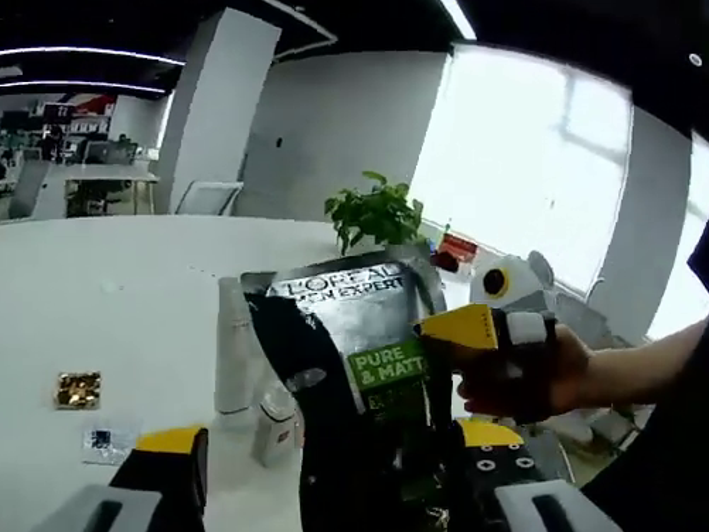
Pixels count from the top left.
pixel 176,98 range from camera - 7.8 feet.
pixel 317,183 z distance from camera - 10.3 feet.
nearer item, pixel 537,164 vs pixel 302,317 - Pixel 302,317.
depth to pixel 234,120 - 8.6 feet.
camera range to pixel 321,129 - 10.0 feet.
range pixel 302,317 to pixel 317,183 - 10.4 feet.
